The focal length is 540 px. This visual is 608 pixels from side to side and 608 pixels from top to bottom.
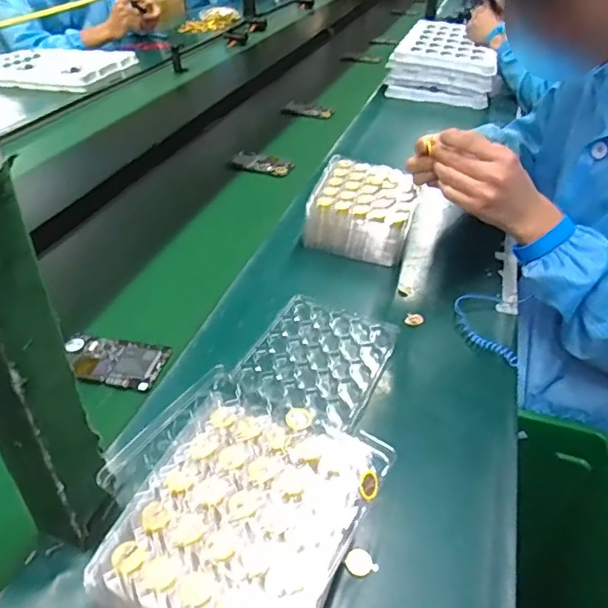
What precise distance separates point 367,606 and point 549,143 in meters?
0.69

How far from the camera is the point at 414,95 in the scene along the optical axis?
1358 millimetres

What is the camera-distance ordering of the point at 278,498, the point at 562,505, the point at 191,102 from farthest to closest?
1. the point at 191,102
2. the point at 562,505
3. the point at 278,498

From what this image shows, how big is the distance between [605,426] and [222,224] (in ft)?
2.22

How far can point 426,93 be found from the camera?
1.35 metres

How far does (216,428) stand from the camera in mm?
429

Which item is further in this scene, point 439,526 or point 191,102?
point 191,102

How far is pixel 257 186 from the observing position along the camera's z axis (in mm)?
984

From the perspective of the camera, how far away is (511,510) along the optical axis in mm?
451

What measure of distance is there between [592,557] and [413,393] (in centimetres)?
41.0

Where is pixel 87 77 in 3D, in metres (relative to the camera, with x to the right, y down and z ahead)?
(-0.556, -0.582, 1.376)

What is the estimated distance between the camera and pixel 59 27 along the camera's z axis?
1779mm

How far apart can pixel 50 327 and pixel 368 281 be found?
48.1cm

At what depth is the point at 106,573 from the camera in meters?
0.34

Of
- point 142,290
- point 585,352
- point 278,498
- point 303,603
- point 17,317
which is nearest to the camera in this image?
point 17,317

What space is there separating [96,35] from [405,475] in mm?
1777

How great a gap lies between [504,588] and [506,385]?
218 mm

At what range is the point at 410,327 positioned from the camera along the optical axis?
0.66 meters

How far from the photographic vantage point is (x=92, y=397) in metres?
0.56

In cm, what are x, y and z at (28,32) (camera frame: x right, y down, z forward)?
(-87.1, -85.9, 169.7)

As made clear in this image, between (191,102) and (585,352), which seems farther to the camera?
(191,102)

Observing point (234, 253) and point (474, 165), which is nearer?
point (474, 165)

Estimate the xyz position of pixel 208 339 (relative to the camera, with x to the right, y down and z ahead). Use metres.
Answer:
(-0.108, 0.040, 0.606)
